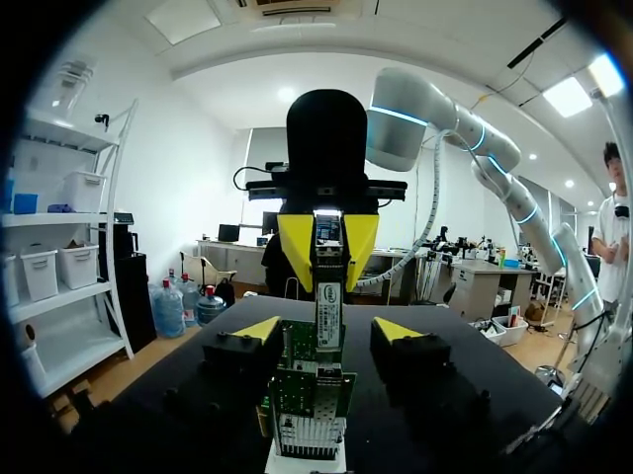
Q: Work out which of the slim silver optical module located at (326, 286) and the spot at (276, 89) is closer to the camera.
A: slim silver optical module located at (326, 286)
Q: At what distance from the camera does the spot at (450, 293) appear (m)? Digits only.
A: 1.33
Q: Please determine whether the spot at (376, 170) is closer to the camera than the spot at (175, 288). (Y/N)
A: N
